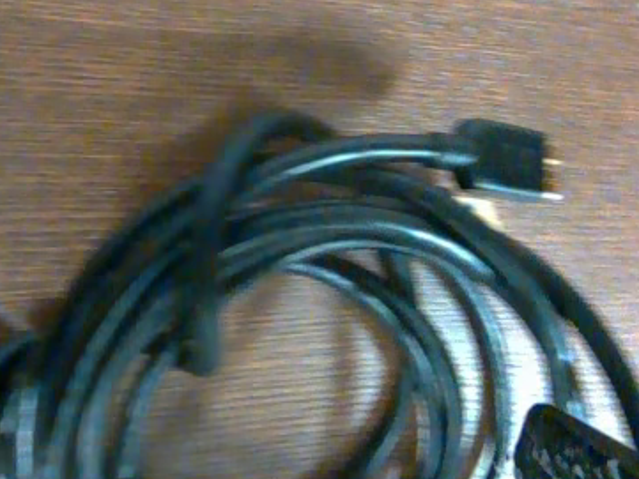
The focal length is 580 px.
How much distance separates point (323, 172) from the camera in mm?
122

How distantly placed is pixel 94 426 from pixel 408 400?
87 millimetres

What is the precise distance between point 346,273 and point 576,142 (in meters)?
0.08

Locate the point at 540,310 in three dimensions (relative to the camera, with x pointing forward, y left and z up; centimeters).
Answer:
(13.6, -4.9, -1.6)

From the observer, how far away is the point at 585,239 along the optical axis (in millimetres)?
185

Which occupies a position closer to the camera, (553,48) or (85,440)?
(85,440)

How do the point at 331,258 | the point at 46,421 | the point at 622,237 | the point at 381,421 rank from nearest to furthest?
the point at 46,421 → the point at 331,258 → the point at 381,421 → the point at 622,237

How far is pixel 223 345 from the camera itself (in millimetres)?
149

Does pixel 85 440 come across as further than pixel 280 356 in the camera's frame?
No

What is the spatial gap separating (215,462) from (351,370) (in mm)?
45

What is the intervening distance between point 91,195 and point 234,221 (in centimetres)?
3.7

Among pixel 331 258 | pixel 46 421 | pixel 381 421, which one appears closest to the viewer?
pixel 46 421

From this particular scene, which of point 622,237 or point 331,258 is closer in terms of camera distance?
point 331,258

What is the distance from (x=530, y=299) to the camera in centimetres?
13.5

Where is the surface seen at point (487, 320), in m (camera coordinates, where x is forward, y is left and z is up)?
(0.168, -0.046, -0.023)

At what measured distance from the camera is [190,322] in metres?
0.12

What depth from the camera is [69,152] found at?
129 mm

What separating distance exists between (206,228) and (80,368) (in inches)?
1.62

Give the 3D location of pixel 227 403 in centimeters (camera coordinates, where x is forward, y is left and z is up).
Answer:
(15.2, 2.5, -4.4)

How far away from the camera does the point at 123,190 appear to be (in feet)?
0.44

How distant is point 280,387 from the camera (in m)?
0.16

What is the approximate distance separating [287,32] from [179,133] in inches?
1.48

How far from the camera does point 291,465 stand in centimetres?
16.1
